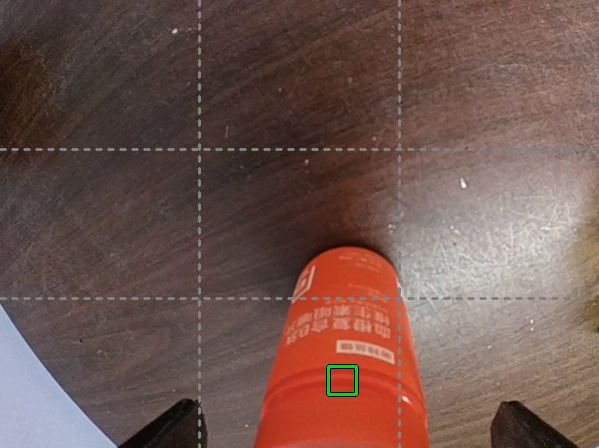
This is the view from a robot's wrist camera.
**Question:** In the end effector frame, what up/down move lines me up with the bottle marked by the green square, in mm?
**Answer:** 17 up

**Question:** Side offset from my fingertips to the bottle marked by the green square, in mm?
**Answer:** 2 to the left

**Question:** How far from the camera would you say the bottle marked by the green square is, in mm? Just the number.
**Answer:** 88

